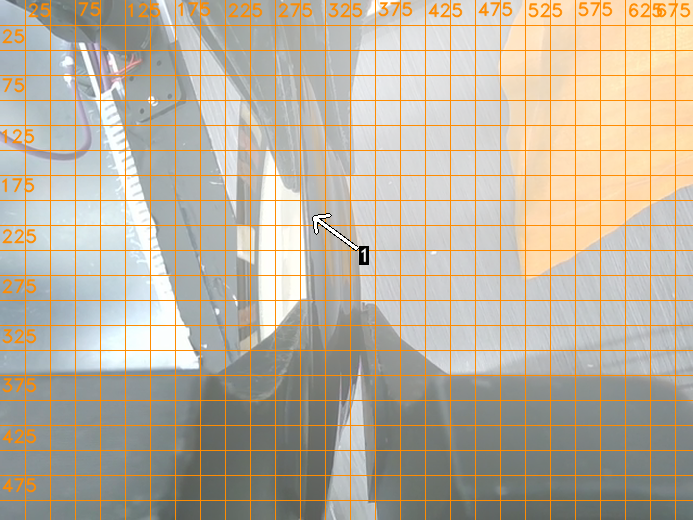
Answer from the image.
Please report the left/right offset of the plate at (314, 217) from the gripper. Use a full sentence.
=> The side-to-side move that centers the gripper on the plate at (314, 217) is 0.6 centimeters to the left.
